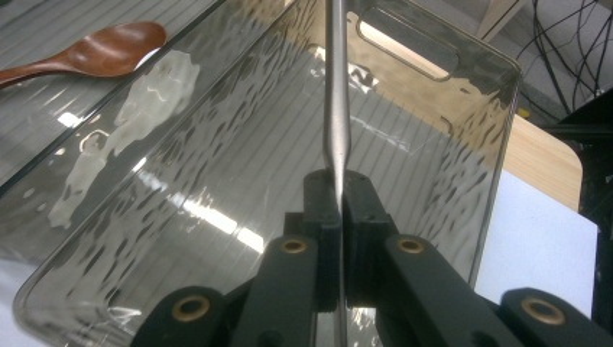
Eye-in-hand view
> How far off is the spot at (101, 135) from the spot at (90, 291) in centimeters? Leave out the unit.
7.4
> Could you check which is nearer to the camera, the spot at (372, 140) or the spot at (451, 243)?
spot at (451, 243)
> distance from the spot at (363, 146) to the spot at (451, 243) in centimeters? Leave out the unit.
10.2
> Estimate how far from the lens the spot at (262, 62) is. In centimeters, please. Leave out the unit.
19.6
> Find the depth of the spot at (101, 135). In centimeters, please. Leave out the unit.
14.8
